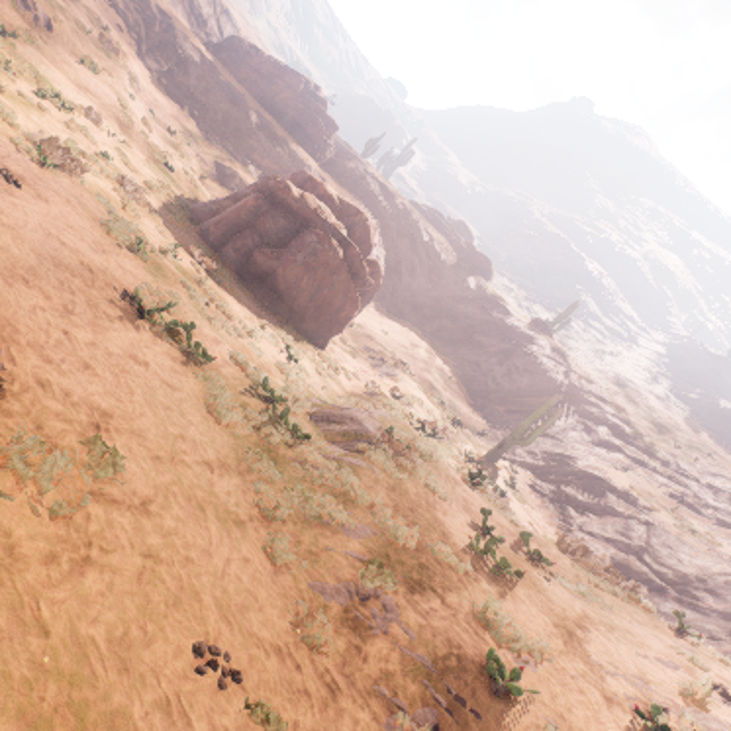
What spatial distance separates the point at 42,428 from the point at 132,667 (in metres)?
2.47

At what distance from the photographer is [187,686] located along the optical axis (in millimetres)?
5323

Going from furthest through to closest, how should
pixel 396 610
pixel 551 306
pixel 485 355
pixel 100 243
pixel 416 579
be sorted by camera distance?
pixel 551 306 > pixel 485 355 > pixel 100 243 > pixel 416 579 > pixel 396 610

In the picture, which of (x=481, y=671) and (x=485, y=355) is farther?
(x=485, y=355)

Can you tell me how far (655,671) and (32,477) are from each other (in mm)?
10490

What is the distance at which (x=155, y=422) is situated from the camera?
324 inches

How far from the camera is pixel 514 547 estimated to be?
48.3ft

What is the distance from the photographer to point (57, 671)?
4338mm

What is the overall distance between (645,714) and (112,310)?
9.80 meters

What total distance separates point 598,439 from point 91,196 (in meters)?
40.9

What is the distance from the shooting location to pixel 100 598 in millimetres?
5168

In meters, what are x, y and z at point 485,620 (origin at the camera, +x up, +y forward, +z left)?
(-3.50, 9.51, -1.60)

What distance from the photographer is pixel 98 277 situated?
33.8ft

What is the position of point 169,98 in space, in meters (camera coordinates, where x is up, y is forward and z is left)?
(18.49, 40.38, 13.58)

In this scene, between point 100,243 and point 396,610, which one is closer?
point 396,610

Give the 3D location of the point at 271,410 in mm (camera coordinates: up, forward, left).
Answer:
(-833, 12296, 1886)

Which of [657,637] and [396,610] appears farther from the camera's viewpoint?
[657,637]

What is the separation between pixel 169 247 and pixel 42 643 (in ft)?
43.1

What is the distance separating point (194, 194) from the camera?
94.3ft

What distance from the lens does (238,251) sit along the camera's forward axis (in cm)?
2300

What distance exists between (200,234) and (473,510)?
47.4 feet

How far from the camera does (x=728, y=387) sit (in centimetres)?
8208

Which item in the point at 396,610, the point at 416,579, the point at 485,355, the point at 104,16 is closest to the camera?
the point at 396,610
